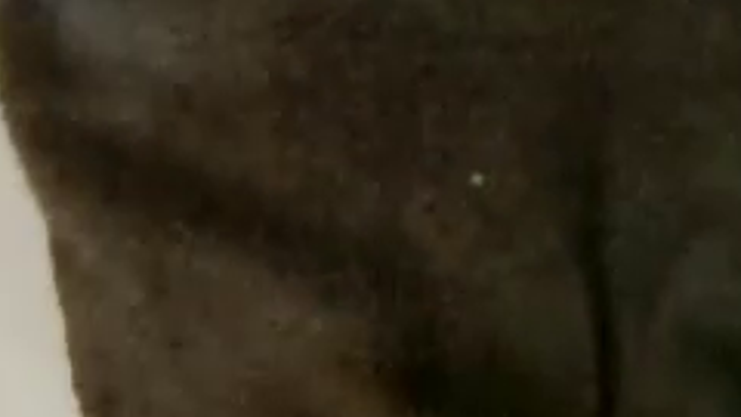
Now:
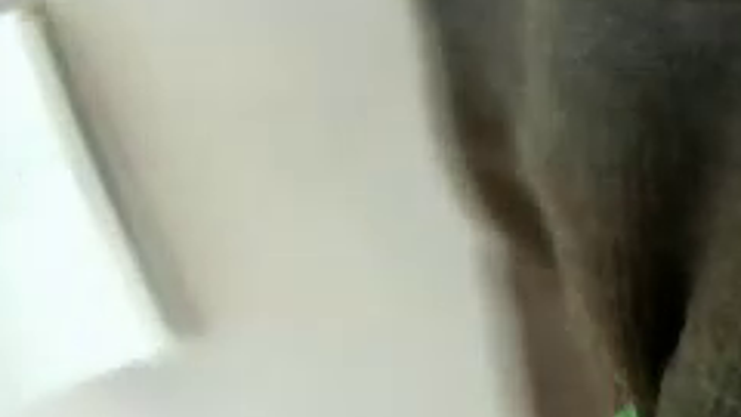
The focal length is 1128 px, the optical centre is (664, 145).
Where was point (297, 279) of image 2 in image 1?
[15, 303]
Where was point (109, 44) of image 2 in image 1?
out of view
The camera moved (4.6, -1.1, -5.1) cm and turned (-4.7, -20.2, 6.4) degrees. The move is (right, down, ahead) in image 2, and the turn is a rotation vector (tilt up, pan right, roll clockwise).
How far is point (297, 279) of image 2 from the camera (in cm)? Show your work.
Match in image 1: (15, 303)
Lens distortion: too large to triangulate
Depth by eye ≈ 28.1 cm
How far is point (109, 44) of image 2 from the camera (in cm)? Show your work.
Match in image 1: out of view, so can't triangulate
Depth by eye ≈ 27.6 cm
